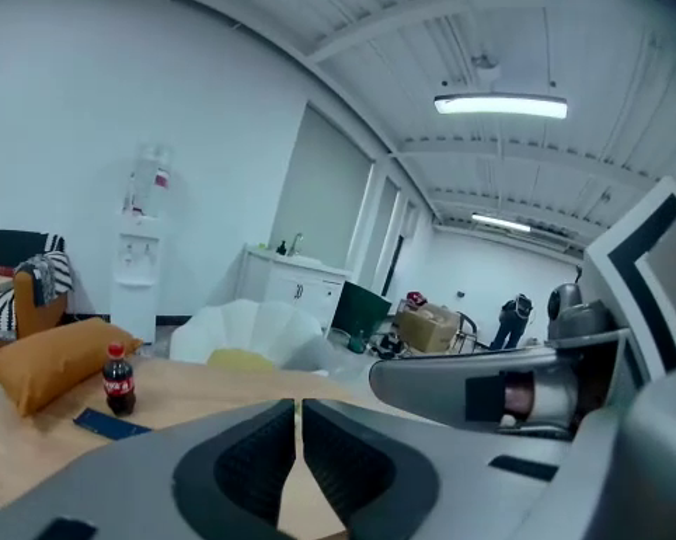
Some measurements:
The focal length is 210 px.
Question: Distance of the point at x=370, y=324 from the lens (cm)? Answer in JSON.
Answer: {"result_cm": 250.0}

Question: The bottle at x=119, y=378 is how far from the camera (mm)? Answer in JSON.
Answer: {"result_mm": 220}

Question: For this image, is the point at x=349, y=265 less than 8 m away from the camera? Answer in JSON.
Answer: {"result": true}

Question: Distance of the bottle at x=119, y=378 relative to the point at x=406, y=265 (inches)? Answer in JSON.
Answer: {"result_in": 185.1}

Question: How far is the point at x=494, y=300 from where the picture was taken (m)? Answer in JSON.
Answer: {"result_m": 4.241}

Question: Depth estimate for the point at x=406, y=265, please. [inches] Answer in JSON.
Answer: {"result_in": 178.9}

